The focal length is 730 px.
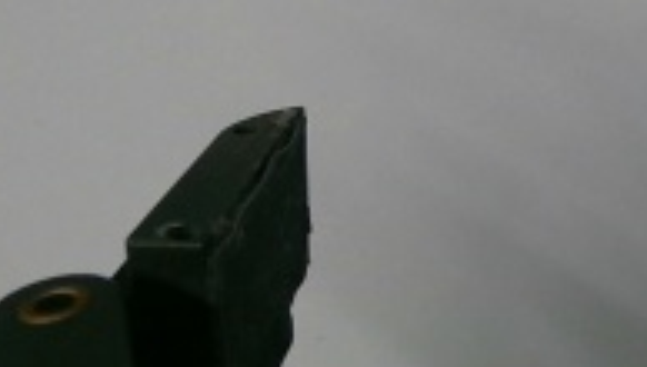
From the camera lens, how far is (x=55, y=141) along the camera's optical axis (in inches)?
9.09

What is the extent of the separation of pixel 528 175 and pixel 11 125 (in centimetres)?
15.9

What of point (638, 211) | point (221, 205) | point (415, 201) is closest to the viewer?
point (221, 205)

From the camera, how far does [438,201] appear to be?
0.593 ft

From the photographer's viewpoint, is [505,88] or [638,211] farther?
[505,88]

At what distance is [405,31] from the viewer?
8.01 inches

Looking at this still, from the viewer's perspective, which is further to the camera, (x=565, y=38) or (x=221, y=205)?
(x=565, y=38)

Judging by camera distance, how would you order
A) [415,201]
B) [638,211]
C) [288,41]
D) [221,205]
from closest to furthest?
[221,205], [638,211], [415,201], [288,41]

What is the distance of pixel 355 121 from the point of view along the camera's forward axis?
198mm

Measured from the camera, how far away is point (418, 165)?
0.611 ft

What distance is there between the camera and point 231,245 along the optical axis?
0.249 ft

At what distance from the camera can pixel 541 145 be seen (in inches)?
6.95

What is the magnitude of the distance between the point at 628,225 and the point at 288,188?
4.00 inches

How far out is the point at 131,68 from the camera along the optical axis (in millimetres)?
232

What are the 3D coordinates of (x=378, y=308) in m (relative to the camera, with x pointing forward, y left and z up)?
(0.176, -0.014, -0.029)

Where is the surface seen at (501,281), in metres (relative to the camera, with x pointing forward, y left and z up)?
(0.168, -0.042, -0.023)

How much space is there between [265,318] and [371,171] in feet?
0.357

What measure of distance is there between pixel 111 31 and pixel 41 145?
0.041 m

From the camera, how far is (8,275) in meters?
0.217

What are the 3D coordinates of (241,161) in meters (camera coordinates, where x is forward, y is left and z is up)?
(0.089, 0.009, 0.003)

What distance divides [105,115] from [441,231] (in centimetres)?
11.1

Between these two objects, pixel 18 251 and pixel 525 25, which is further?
pixel 18 251
